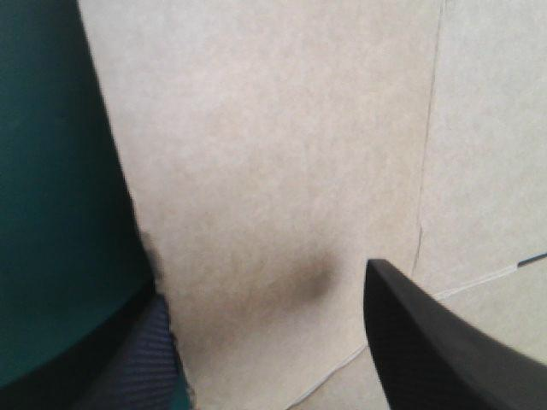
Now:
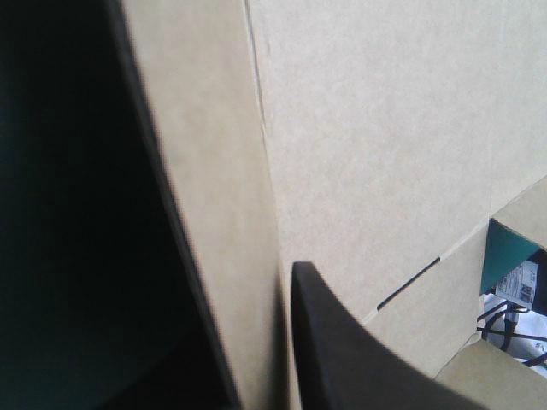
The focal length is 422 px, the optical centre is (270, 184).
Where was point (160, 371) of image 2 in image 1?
on the gripper
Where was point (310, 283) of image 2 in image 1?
on the gripper
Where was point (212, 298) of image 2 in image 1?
moved
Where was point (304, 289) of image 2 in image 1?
on the gripper
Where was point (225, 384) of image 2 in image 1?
on the gripper
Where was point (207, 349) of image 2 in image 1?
on the gripper
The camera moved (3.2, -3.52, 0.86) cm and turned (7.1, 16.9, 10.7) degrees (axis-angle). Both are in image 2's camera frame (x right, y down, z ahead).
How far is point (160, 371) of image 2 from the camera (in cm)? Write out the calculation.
In image 1: it moves with the camera, so can't triangulate
Depth ≈ 7.0 cm
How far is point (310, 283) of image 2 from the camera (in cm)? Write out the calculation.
In image 1: it moves with the camera, so can't triangulate
Depth ≈ 10.1 cm
